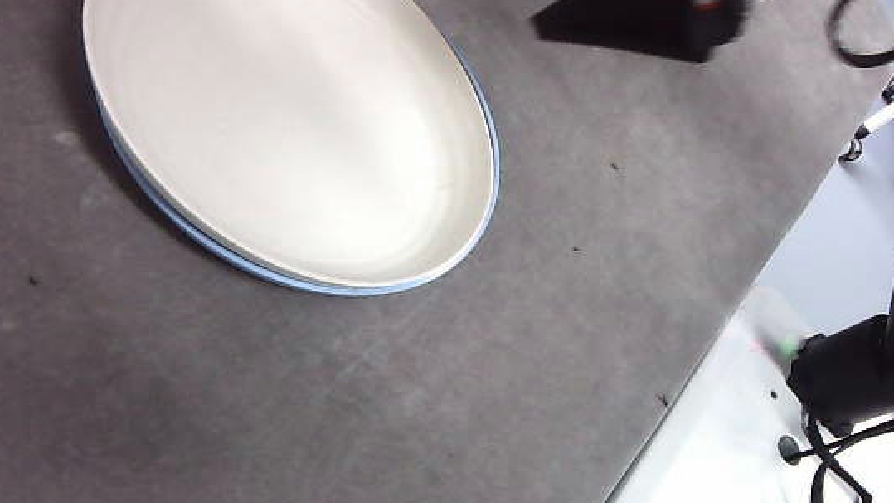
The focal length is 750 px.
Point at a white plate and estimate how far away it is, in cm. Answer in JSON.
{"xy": [299, 115], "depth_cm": 38.2}
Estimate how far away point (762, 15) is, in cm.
65.9
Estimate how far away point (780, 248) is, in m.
0.56
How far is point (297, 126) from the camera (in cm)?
38.0
